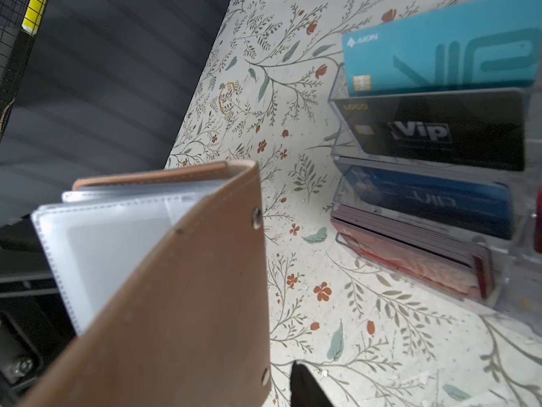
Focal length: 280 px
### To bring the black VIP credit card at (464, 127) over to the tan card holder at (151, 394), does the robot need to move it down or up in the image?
down

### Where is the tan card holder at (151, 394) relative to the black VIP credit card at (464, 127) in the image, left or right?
left

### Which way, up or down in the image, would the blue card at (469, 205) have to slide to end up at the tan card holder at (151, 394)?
down

